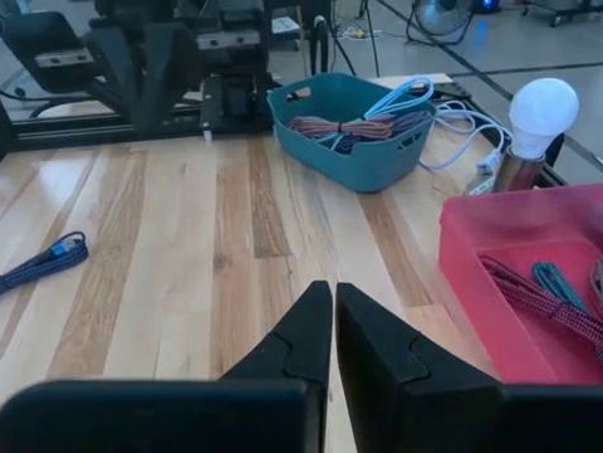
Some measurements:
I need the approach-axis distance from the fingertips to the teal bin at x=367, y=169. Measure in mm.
Looks like 383 mm.
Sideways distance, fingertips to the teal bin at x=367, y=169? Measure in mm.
74 mm right, roughly.
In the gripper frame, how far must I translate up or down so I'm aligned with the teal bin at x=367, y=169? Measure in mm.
Move the gripper 49 mm down.
